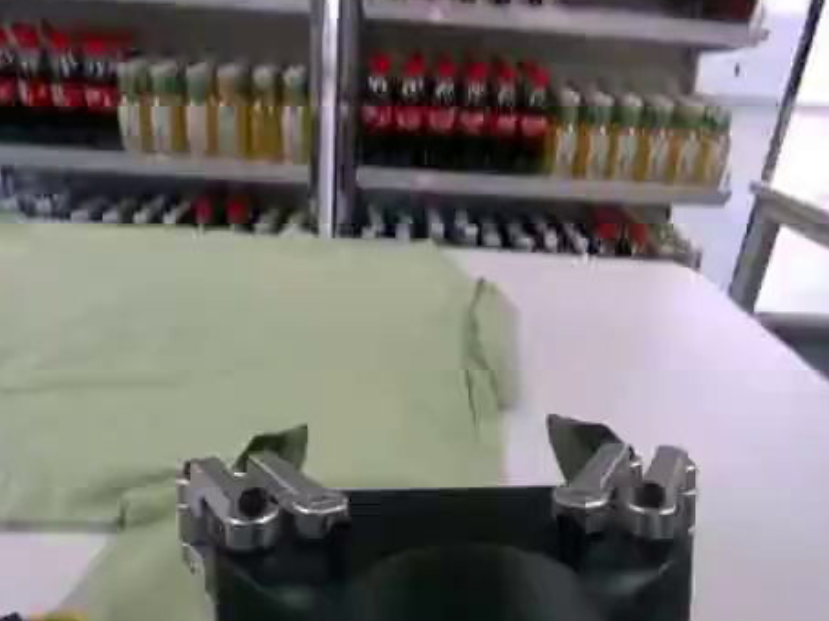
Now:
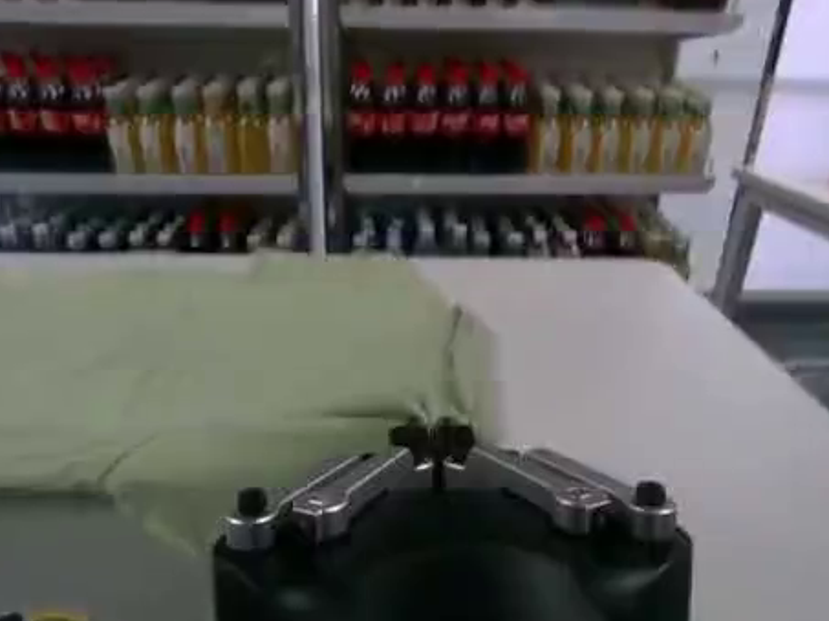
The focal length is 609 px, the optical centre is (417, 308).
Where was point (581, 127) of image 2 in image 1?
[598, 133]
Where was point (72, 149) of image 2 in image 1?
[81, 125]
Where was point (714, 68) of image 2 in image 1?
[736, 82]
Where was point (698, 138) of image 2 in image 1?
[716, 150]
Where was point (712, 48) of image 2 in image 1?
[735, 62]
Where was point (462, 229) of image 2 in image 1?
[472, 230]
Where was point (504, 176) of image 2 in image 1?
[517, 178]
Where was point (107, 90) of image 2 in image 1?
[120, 67]
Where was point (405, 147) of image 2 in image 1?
[420, 142]
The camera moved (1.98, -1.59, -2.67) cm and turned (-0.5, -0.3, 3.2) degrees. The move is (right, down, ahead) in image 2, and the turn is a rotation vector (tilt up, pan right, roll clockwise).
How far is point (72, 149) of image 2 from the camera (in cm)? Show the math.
Match in image 1: (81, 125)
Lens distortion: small
Corrected for the turn = (81, 125) rotated by (0.5, 0.3, -3.2) degrees = (74, 139)
Shift in y = 139 - 149 = -10 px
Pixels from centre = 139 - 308 = -169 px
Depth = (focal length * move down - pixels from centre * move ahead) / shift = (609 * (-1.59) - (-169) * (-2.67)) / (-10) = (-968.31 - 451.23) / (-10) = -1419.54 / (-10) = 142.0 cm
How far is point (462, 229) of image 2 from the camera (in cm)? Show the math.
Match in image 1: (472, 230)
Lens distortion: small
Corrected for the turn = (472, 230) rotated by (0.5, 0.3, -3.2) degrees = (471, 222)
Shift in x = 471 - 462 = 9 px, too small to triangulate
Estimated depth ≈ 149.0 cm
